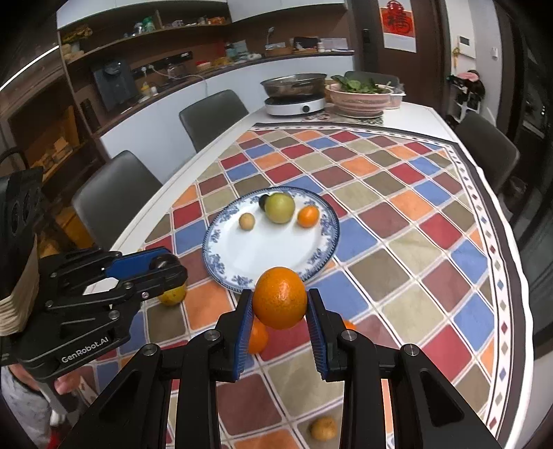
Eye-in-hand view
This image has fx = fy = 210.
The distance from the camera to the point at [374, 83] is 59.1 centimetres.
The z-distance from the camera to the point at [416, 164] is 40.8 centimetres.
In the depth comparison of the point at [376, 68] and the point at [165, 400], the closer one is the point at [165, 400].
